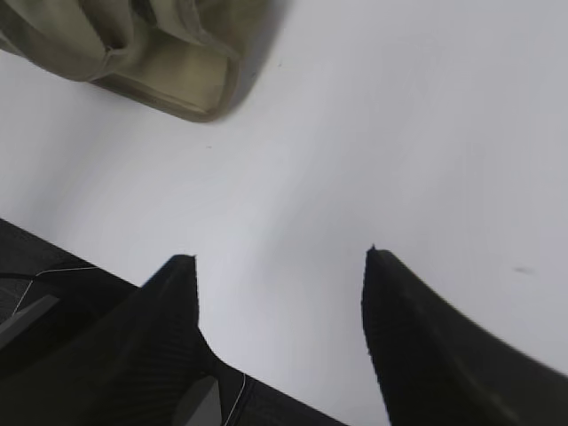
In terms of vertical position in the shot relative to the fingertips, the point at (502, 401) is further down.
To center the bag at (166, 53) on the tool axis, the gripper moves 0.089 m to the left and 0.032 m up.
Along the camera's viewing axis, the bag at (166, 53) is 0.359 m out.
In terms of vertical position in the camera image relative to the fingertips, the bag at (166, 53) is further up.
